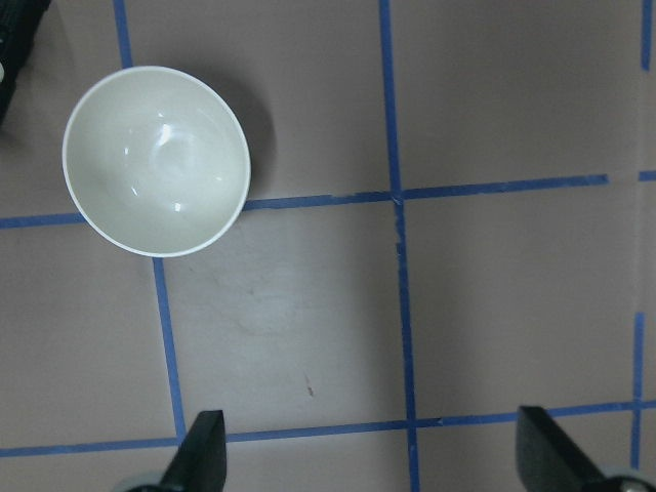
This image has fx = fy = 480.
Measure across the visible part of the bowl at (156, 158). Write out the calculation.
Actual size ≈ 15.9 cm
Edges: (156, 67), (156, 256)
Apparent size = 256 − 67 = 189 px
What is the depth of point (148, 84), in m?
0.41
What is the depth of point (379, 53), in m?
0.44
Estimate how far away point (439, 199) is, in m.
0.47
